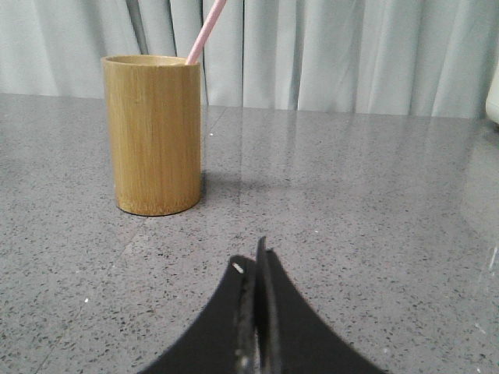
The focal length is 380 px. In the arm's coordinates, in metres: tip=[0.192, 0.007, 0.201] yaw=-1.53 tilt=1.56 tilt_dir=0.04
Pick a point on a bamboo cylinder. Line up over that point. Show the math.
Bamboo cylinder: at (153, 132)
Where the gripper would land: below the picture
Error right in the picture ≈ -0.080 m
Error up in the picture ≈ 0.208 m
Picture right, in the arm's axes = (cos(yaw), sin(yaw)) = (cos(-1.53), sin(-1.53)) = (0.041, -0.999)
Picture up, in the arm's axes = (-sin(yaw), cos(yaw)) = (0.999, 0.041)
Move = error right · picture right + error up · picture up = -0.080 · (0.041, -0.999) + 0.208 · (0.999, 0.041) = (0.205, 0.088) m
New position = tip + move = (0.192, 0.007) + (0.205, 0.088) = (0.397, 0.095) m
Length of the move = √(0.205² + 0.088²) = 0.223 m
Lined up before the move (within 0.02 m)? 0.223 ≥ 0.02, so no
